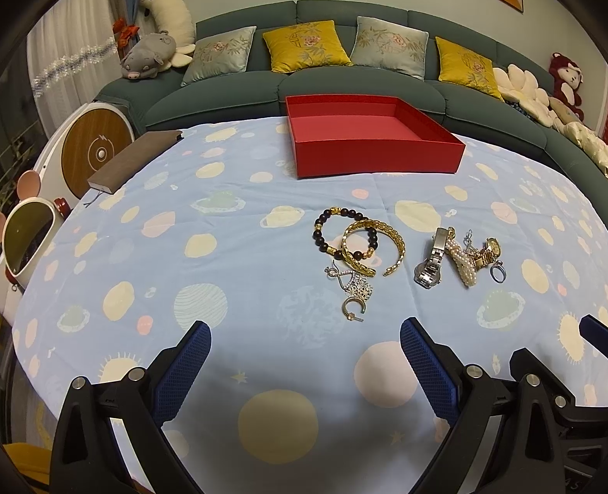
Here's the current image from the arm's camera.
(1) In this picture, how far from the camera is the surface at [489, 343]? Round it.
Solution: 14 cm.
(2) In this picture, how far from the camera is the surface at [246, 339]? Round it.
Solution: 16 cm.
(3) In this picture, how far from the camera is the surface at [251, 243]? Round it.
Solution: 22 cm.
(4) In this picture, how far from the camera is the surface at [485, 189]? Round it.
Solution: 27 cm.
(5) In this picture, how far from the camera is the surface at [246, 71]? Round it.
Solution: 108 cm.
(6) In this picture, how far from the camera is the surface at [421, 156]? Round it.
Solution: 27 cm.
